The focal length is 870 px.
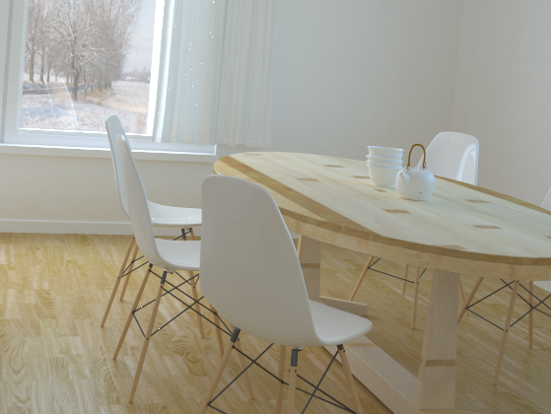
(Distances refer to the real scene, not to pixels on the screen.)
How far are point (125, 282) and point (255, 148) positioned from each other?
1.86 meters

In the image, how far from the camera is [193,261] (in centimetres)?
327

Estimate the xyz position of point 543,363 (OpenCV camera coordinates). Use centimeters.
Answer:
(115, 66, 396)

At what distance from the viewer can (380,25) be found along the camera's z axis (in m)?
5.91

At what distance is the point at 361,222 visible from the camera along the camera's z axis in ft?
9.24

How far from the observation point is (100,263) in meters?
4.86

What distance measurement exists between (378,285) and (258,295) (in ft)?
8.74

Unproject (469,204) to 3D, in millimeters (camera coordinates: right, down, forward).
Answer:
(731, -15, 3377)

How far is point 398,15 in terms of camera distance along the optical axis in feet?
19.5

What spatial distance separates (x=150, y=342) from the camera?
371 centimetres

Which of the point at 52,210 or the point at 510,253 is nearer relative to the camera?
the point at 510,253

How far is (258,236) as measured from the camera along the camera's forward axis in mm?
2324

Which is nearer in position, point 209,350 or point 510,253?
point 510,253

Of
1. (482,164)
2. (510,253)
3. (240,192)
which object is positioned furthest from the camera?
(482,164)

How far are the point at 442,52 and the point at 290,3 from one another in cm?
117

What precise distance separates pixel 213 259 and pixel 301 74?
3.47m

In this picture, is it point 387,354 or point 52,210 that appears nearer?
point 387,354

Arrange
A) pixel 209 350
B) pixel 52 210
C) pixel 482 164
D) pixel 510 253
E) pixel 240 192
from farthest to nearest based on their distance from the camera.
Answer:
1. pixel 482 164
2. pixel 52 210
3. pixel 209 350
4. pixel 510 253
5. pixel 240 192

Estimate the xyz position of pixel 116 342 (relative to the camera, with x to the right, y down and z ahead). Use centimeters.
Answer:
(-66, 55, 367)

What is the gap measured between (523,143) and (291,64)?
1546mm

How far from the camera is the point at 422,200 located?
11.0ft

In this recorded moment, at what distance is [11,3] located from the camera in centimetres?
523

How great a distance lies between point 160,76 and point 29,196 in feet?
3.64
